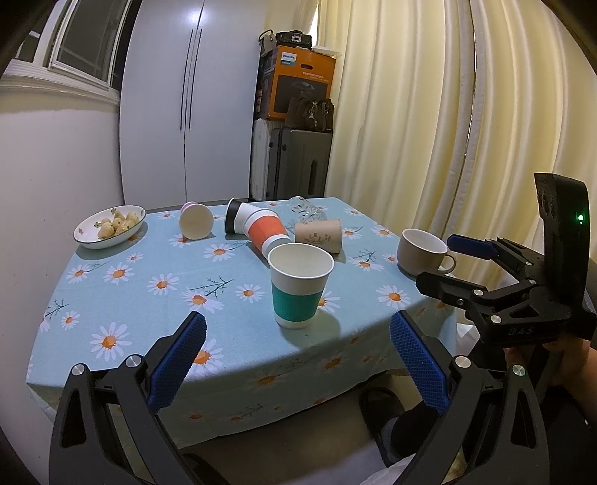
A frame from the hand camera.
Determine whether the black-and-white cup at (238,216) is positioned at a distance of less than 42 inches from the camera.
A: Yes
B: No
A
Is pixel (161,134) more distant from the camera than 80 inches?
A: No
B: Yes
A
I want to know how far the orange-banded cup at (267,232) is from the daisy tablecloth at (150,290).
A: 5 inches
B: 16 inches
C: 29 inches
D: 9 inches
D
i need the depth for the beige mug at (424,252)
A: 27 inches
B: 15 inches
B
How far is the wardrobe at (186,104) to the green-banded paper cup at (300,287)?
A: 127 inches
B: 255 inches
C: 64 inches
D: 32 inches
C
Please determine whether the green-banded paper cup at (300,287) is closer to the camera than the wardrobe at (186,104).
A: No
B: Yes
B
How far back from the lens is the brown paper cup at (319,235)?
A: 17 inches
B: 25 inches
A
What's the length of the vector from the pink-banded cup at (195,222) to pixel (372,252)?
A: 9 inches
B: 15 inches
C: 25 inches
B
